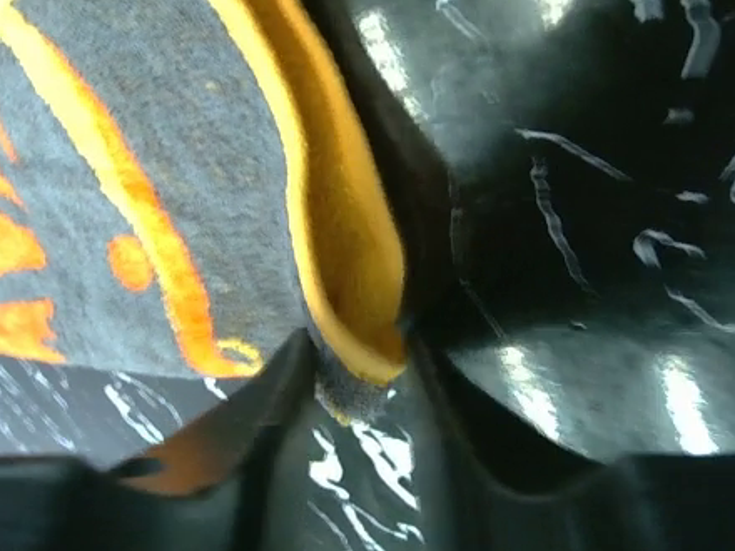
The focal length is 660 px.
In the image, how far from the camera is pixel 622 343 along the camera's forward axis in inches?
4.59

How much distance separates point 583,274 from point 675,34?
0.043 m

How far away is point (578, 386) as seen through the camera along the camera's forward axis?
13.0cm

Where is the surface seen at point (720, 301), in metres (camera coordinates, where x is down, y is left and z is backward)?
(0.004, -0.054, -0.100)

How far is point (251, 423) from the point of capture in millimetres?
91

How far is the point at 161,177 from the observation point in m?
0.148

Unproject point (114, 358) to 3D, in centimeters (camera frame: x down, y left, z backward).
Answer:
(2.9, 8.8, -22.8)

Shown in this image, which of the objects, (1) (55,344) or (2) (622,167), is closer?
(2) (622,167)

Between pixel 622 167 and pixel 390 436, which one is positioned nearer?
pixel 622 167

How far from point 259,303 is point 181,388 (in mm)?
114

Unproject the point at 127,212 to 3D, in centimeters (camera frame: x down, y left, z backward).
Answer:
(-1.6, 6.1, -16.5)

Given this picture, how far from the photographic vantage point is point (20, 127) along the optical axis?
17.0 centimetres

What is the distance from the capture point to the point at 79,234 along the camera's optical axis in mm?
189

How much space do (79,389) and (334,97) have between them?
28.5cm

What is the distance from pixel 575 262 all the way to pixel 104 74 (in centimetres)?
10.3

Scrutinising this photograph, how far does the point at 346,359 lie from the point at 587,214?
53mm

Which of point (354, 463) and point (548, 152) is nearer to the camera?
point (548, 152)

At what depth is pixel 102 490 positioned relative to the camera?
38mm

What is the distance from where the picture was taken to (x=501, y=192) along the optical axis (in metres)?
0.111

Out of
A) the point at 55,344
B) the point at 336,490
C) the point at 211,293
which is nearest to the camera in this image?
the point at 211,293

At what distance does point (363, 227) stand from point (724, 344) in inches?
2.48

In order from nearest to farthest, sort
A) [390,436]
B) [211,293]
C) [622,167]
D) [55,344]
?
[622,167] → [211,293] → [390,436] → [55,344]

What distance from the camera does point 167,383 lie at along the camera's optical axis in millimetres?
258
